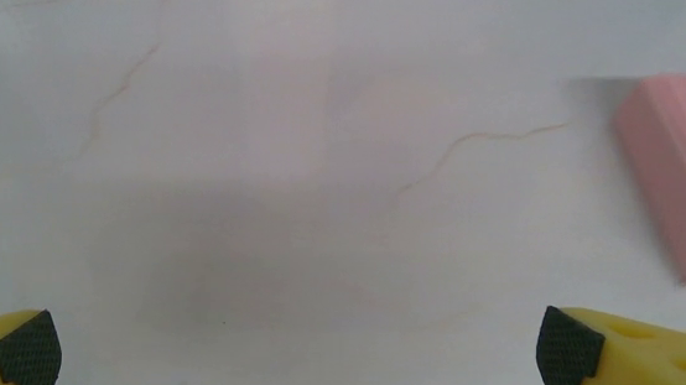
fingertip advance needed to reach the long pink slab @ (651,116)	190 millimetres
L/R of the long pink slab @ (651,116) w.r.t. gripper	right
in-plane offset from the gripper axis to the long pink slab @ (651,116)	204 millimetres right and 29 millimetres down
